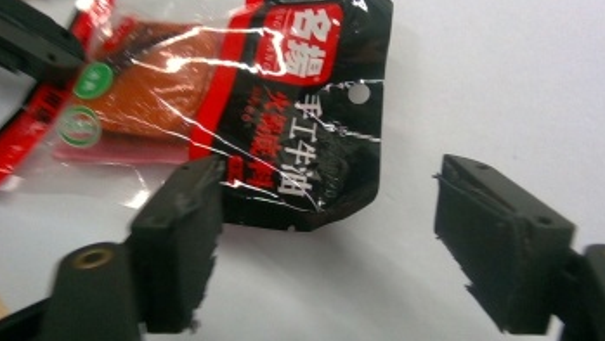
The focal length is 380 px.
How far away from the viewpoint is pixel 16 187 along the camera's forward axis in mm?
159

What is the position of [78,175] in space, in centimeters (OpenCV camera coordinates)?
(-9.7, 0.2, 16.2)

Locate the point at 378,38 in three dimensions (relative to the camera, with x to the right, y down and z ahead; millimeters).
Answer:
(31, -54, 153)

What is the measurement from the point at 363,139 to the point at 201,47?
76 millimetres

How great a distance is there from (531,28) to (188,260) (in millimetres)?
206

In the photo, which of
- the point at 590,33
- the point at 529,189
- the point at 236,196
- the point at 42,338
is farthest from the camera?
the point at 590,33

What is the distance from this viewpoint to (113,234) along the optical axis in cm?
15.3

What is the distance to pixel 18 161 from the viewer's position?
154 mm

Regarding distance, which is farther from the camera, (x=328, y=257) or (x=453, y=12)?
(x=453, y=12)

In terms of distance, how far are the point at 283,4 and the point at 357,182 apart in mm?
83

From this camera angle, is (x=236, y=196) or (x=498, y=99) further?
(x=498, y=99)

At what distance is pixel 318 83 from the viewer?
0.148 meters

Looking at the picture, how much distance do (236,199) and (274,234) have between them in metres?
0.026

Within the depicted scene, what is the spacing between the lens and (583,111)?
0.174m

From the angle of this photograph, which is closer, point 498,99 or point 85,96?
point 85,96

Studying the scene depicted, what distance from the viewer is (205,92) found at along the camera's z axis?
147 mm

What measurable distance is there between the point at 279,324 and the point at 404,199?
0.070 m

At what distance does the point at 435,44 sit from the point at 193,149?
13.1 centimetres

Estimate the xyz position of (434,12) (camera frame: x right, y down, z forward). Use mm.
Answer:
(69, -83, 197)

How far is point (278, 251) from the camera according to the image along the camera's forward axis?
0.150m

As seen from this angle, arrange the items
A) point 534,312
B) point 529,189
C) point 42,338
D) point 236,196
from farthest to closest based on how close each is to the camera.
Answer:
point 529,189, point 236,196, point 534,312, point 42,338

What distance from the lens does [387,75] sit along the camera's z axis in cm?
18.1

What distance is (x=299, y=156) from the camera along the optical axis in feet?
0.459
